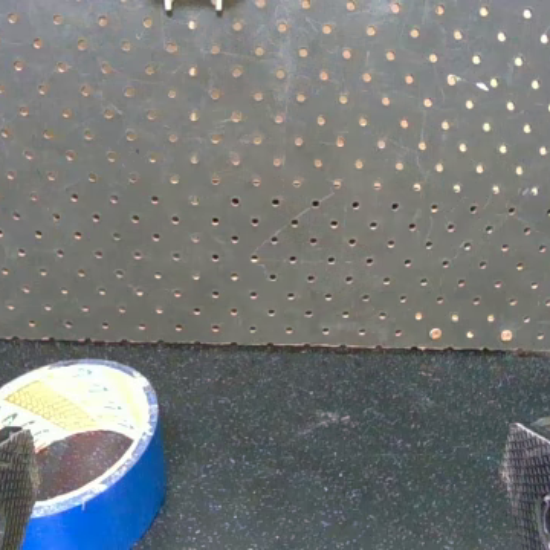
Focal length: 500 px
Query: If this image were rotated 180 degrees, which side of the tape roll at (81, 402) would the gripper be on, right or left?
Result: left
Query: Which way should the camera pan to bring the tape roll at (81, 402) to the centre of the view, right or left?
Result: left
